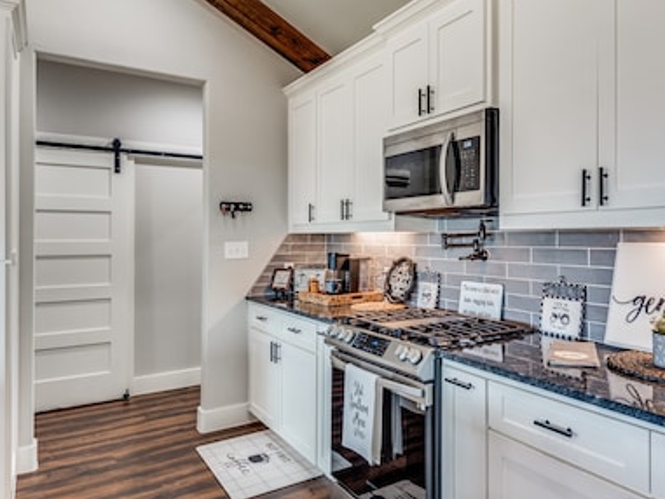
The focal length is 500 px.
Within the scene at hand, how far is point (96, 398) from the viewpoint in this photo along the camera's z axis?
176 inches

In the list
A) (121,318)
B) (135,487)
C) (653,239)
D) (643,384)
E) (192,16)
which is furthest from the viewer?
(121,318)

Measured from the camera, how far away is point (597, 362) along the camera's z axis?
1.56 m

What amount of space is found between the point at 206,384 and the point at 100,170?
6.68 ft

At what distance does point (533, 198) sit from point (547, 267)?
0.47 m

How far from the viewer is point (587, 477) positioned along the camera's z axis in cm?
130

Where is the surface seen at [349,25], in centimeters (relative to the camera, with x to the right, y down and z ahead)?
(14, -150, 340)

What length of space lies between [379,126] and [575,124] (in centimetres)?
124

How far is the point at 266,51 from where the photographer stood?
385cm

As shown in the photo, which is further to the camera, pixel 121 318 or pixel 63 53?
pixel 121 318

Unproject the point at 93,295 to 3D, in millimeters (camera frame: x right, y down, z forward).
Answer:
(-1911, 384, 4469)

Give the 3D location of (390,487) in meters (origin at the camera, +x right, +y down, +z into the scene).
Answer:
(0.25, 1.01, 2.09)

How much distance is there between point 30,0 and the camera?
10.6 feet

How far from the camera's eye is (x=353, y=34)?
136 inches

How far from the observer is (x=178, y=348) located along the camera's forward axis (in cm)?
480

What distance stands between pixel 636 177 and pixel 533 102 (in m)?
0.52

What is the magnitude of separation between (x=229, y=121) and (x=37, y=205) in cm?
172

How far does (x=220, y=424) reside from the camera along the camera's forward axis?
3.72 meters

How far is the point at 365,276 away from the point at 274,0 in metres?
2.00

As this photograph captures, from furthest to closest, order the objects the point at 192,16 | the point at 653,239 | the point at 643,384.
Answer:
the point at 192,16
the point at 653,239
the point at 643,384

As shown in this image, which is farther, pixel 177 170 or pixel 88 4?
pixel 177 170

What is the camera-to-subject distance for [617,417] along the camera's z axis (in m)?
1.21

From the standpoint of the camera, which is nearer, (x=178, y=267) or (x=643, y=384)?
(x=643, y=384)
